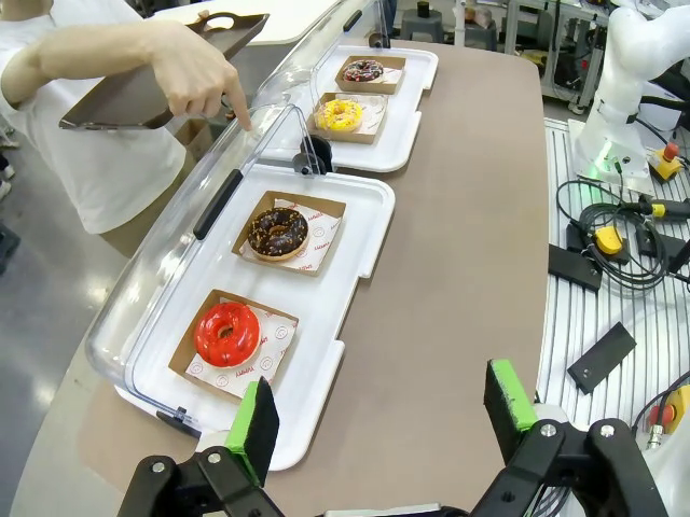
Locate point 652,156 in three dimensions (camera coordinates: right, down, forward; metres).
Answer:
(0.815, -0.281, 0.770)

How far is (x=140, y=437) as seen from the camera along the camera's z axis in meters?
0.453

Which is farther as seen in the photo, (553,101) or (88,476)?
(553,101)

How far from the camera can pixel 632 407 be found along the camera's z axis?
518mm

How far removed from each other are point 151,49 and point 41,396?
1.882m

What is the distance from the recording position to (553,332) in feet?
2.033

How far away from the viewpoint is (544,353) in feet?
1.970

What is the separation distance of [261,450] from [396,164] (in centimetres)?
58.7

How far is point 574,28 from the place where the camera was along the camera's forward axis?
2.086 meters

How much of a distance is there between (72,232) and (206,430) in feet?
7.147

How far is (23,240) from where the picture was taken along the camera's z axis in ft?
6.667

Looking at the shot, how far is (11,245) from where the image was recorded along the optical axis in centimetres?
200.9

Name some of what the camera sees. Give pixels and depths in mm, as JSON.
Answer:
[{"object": "chocolate donut", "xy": [278, 231], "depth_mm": 585}, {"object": "red donut", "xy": [226, 333], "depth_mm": 502}]

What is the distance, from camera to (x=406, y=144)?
670 mm

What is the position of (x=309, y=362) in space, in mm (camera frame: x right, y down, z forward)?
(-42, 127, 491)

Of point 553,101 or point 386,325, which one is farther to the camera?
point 553,101

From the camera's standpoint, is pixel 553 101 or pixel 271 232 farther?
pixel 553 101

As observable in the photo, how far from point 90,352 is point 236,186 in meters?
0.246
